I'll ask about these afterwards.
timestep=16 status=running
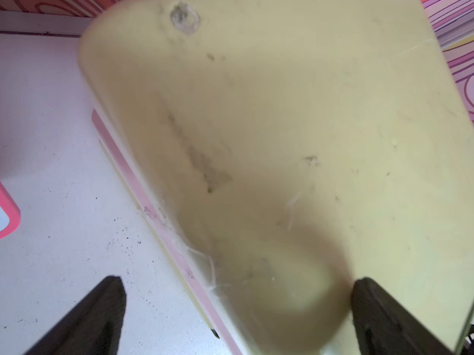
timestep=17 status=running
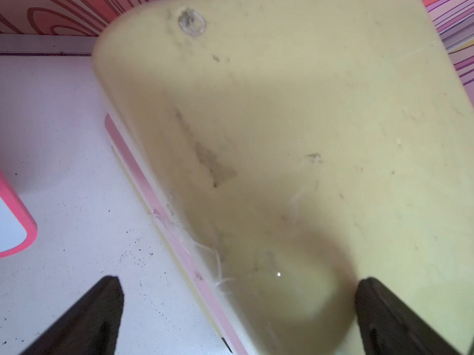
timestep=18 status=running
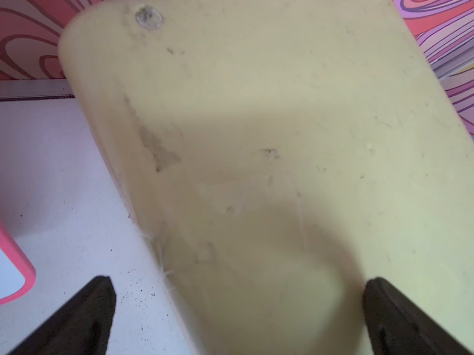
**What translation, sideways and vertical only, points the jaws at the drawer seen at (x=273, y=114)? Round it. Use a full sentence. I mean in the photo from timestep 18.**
Aligning the claw with the drawer seen at (x=273, y=114) in the gripper frame takes 0 in to the right and 2 in up.

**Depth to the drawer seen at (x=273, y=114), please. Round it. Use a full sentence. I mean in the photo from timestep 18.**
The drawer seen at (x=273, y=114) has a depth from the camera of 4 in.

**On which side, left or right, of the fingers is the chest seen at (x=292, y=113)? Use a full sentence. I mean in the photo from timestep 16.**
To center on the chest seen at (x=292, y=113), the arm must translate right.

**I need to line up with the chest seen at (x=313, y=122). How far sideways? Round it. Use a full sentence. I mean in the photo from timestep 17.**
Centering the tool tip on the chest seen at (x=313, y=122) calls for a sideways translation of 1 in to the right.

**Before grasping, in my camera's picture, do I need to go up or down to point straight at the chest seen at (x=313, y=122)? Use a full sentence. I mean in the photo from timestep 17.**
Going by the hand-eye camera, the hand must shift toward the chest seen at (x=313, y=122) up.

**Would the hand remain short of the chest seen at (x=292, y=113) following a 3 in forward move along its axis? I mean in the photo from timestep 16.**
No.

